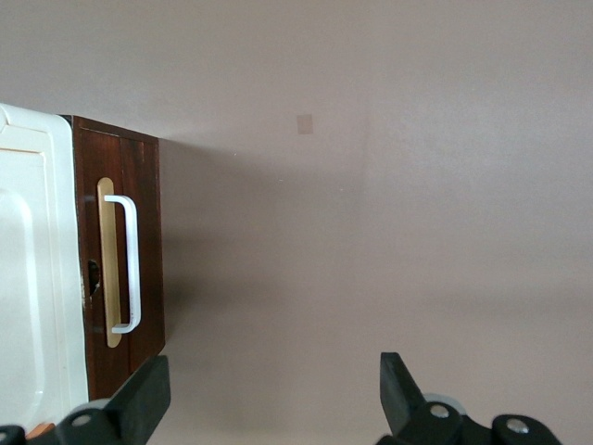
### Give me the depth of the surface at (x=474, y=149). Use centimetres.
approx. 55.0 cm

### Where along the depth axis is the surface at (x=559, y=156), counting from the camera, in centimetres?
approx. 54.9 cm

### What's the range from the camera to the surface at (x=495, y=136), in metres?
approx. 0.547 m

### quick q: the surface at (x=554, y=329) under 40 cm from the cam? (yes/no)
no

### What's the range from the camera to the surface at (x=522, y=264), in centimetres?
approx. 57.6 cm

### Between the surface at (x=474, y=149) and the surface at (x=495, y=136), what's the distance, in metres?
approx. 0.035 m

